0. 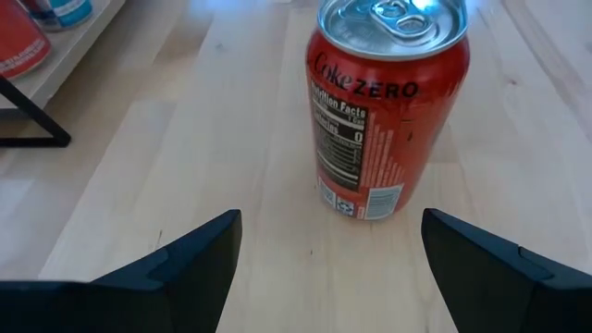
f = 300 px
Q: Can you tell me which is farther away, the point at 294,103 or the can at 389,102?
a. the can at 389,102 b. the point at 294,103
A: b
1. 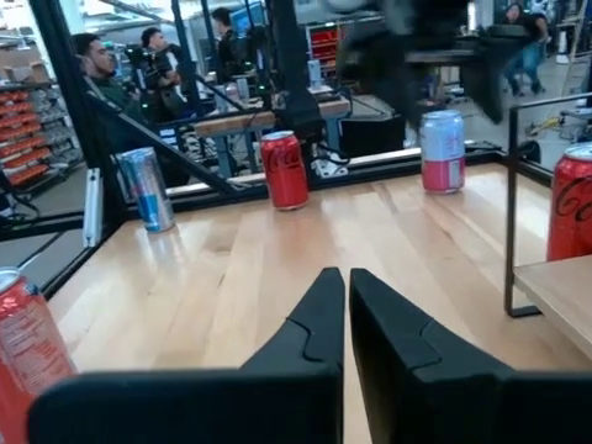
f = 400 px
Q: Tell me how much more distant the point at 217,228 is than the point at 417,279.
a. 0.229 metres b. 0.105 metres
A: a
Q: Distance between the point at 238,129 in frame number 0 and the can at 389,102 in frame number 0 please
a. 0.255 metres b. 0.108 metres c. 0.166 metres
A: c
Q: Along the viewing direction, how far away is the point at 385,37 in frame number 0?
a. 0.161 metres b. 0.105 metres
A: b
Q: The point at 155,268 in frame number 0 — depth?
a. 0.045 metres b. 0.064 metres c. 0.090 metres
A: b
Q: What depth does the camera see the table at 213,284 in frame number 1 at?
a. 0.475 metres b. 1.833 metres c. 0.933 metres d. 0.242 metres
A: a
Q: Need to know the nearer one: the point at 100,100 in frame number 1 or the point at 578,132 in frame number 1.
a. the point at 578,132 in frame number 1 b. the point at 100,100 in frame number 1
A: b
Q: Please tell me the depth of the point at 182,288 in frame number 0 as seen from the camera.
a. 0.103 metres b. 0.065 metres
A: b
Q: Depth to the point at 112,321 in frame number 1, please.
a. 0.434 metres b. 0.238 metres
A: a
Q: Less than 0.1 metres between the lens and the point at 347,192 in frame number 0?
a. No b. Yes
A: a
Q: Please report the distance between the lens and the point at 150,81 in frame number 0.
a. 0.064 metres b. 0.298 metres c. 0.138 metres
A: b
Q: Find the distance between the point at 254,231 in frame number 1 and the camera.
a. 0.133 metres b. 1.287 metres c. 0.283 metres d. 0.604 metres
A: d
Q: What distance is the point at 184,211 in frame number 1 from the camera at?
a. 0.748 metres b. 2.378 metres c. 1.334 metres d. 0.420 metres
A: a
